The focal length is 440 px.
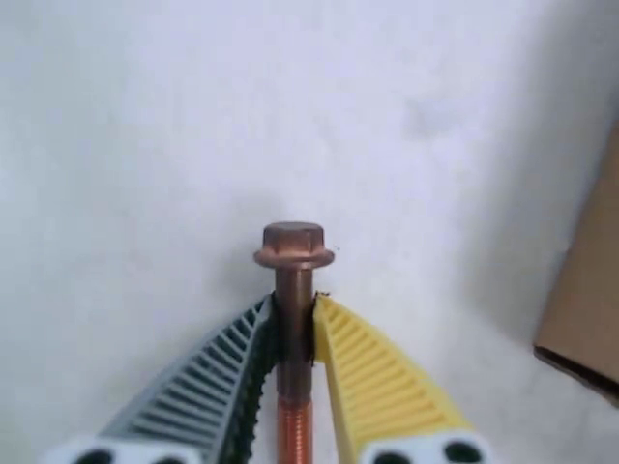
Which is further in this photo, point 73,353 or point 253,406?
point 73,353

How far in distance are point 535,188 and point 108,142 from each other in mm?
136

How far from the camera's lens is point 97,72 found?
0.14m

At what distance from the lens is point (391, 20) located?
0.14m

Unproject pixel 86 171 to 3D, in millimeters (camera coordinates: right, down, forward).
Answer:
(-69, -19, 135)

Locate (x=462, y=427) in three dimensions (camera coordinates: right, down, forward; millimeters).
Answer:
(28, 36, 81)

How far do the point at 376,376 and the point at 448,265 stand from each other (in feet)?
0.19

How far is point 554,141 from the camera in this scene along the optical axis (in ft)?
0.47

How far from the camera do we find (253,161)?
0.452ft

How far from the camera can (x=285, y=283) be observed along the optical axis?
114 millimetres

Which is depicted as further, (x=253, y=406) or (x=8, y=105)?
(x=8, y=105)

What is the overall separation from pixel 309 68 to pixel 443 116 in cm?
4.6

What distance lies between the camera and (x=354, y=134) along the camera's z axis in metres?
0.14

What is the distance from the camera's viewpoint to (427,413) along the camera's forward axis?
84 mm

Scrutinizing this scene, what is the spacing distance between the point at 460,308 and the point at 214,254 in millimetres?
79

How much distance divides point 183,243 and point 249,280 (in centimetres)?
2.3

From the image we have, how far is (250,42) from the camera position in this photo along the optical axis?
141 mm

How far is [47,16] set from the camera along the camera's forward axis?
0.14 metres

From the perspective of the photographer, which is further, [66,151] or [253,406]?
[66,151]

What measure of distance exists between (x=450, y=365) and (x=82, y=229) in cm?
12.1

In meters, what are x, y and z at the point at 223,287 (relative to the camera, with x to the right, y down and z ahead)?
(-0.027, 0.017, 0.134)
